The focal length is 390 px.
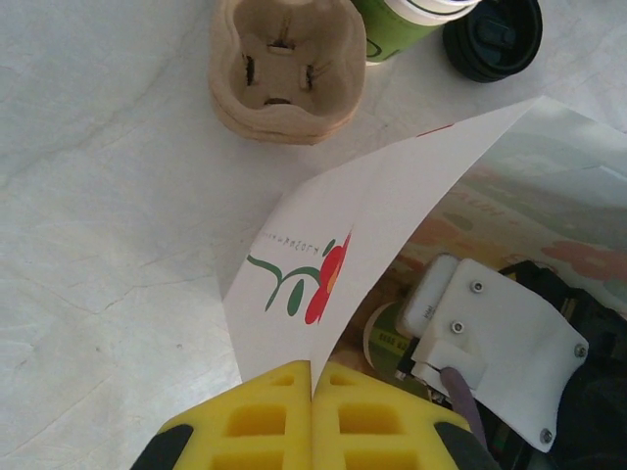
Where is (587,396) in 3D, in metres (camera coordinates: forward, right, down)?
(0.154, 0.113, 0.065)

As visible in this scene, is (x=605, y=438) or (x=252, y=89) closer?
(x=605, y=438)

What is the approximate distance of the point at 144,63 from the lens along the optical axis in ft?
0.998

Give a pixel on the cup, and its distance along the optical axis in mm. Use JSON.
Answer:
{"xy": [390, 338], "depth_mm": 278}

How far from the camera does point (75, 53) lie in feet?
0.954

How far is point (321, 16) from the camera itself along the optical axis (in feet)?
0.897

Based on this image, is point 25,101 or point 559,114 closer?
point 559,114

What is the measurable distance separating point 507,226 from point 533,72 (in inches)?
12.68

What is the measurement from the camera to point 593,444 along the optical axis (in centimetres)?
14.8

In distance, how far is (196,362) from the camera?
1.044 feet

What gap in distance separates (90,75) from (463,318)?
31.1 centimetres

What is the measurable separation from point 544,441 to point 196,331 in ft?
0.815

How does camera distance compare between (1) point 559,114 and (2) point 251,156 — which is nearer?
(1) point 559,114

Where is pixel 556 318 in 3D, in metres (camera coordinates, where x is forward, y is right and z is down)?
(0.163, 0.106, 0.035)

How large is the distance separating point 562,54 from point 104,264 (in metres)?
0.510

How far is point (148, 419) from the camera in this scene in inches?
12.13

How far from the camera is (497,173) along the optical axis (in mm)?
145

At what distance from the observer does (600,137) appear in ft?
0.343
